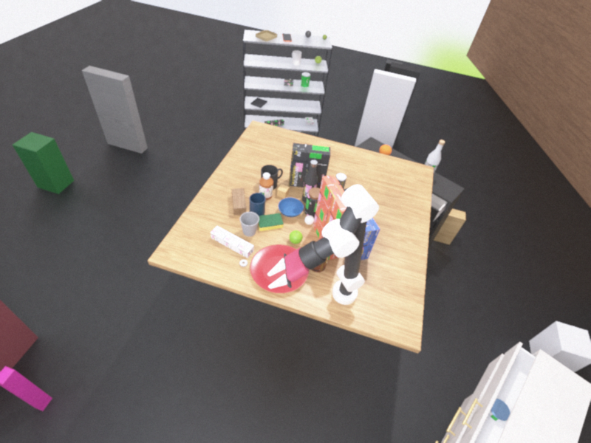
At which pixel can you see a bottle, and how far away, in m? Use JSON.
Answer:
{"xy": [266, 186], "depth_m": 1.664}

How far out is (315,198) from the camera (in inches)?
62.43

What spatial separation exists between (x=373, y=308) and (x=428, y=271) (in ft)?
4.916

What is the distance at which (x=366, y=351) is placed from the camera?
2244 millimetres

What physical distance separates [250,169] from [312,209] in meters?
0.451

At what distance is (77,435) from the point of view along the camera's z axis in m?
1.810

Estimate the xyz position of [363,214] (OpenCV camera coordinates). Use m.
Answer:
(0.185, -0.019, 0.973)

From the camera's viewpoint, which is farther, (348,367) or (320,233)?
(348,367)

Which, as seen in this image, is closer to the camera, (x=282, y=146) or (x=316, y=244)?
(x=316, y=244)

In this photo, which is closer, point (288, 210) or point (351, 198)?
point (351, 198)

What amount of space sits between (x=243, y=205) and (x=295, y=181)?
0.312 metres

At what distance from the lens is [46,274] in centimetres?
239.7

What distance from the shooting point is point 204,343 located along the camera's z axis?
218.2cm

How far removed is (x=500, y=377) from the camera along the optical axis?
1508 mm

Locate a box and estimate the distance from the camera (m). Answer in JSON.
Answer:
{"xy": [232, 241], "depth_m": 1.493}

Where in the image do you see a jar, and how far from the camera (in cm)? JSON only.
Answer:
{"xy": [312, 201], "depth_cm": 160.0}

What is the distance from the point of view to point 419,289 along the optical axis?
1.466 m

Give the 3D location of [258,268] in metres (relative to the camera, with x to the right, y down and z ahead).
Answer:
(-0.148, 0.190, 1.452)

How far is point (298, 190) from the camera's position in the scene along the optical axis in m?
1.800

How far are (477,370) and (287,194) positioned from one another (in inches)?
64.88
